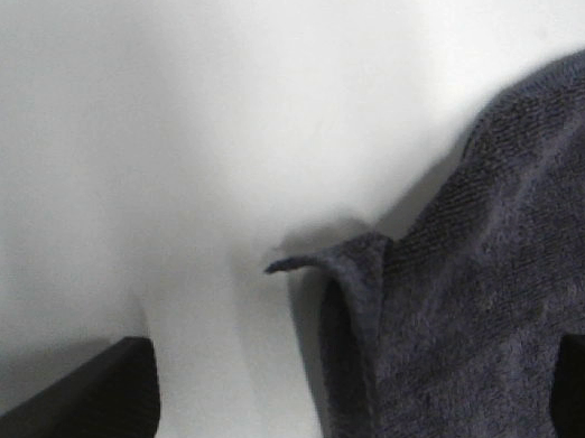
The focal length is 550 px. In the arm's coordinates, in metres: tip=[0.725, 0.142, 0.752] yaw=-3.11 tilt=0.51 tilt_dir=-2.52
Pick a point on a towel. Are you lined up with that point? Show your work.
Towel: at (359, 278)
Where the gripper would land: (314, 346)
Error right in the picture: about 0.006 m
Error up in the picture: about 0.020 m
Picture right, in the arm's axes = (cos(yaw), sin(yaw)) = (cos(-3.11), sin(-3.11)) = (-1.000, -0.032)
Picture up, in the arm's axes = (-sin(yaw), cos(yaw)) = (0.032, -1.000)
Move = error right * picture right + error up * picture up = 0.006 * (-1.000, -0.032) + 0.020 * (0.032, -1.000) = (-0.005, -0.020) m
New position = tip + move = (0.725, 0.142) + (-0.005, -0.020) = (0.720, 0.122) m
Distance to move = sqrt((-0.005)^2 + (-0.020)^2) = 0.021 m
Lined up (within 0.02 m)? 0.021 >= 0.02, so no
